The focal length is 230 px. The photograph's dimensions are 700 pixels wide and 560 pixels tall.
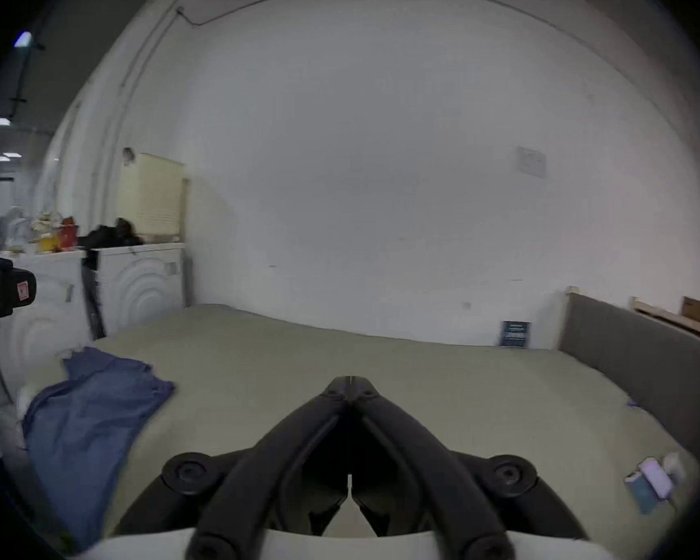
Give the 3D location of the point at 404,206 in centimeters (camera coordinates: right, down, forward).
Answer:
(24.9, -33.8, 100.9)

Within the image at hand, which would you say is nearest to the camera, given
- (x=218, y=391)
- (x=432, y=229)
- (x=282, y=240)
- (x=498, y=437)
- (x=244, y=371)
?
(x=498, y=437)

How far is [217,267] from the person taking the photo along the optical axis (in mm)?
1220

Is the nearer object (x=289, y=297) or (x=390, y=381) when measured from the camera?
(x=390, y=381)

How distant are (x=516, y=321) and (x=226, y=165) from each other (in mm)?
1823

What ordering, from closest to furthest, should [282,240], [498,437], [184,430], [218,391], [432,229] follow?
[184,430] < [498,437] < [218,391] < [432,229] < [282,240]

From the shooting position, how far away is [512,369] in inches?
28.18

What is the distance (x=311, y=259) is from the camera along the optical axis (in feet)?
3.657

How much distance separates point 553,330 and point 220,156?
2.183 m

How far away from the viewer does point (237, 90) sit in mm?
1039

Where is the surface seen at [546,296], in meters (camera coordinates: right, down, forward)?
(1.045, 0.092, 0.933)

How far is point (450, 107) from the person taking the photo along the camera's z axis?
0.892m

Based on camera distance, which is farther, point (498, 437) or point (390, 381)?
point (390, 381)

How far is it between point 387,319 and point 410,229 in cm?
43.4

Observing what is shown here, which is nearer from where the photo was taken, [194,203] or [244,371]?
[244,371]

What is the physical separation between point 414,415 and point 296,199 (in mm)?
1035

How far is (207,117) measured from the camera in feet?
3.606

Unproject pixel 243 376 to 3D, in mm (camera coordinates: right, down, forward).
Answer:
(-315, 286, 602)

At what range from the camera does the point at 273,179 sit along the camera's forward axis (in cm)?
109.0

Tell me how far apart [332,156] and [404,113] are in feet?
1.420

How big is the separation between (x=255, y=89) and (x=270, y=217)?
87.2cm

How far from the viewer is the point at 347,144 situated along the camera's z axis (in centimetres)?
100.6

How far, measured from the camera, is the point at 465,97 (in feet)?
2.834
